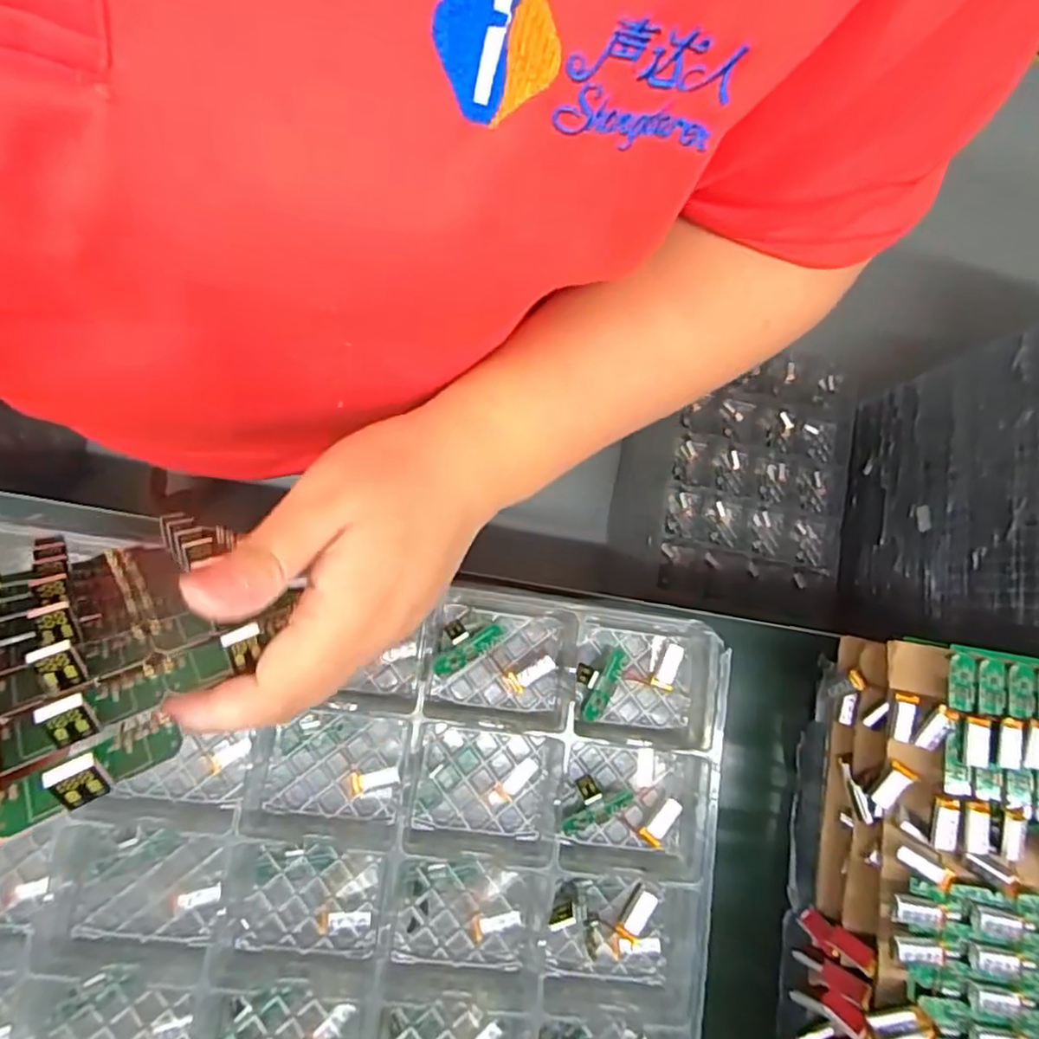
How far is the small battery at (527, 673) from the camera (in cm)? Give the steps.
Edge pixels: (506, 687), (551, 656)
Physical size ≈ 3.5 cm
Apparent size = sqrt((551 - 506)^2 + (687 - 656)^2) = 55 px
Focal length ≈ 650 px
Distance = focal length * physical size / apparent size = 650 * 3.5 / 55 = 41.4 cm
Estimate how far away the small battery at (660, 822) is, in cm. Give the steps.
Edge pixels: (675, 798), (646, 843)
Physical size ≈ 3.3 cm
Apparent size = sqrt((675 - 646)^2 + (843 - 798)^2) = 54 px
Distance = focal length * physical size / apparent size = 650 * 3.3 / 54 = 39.7 cm
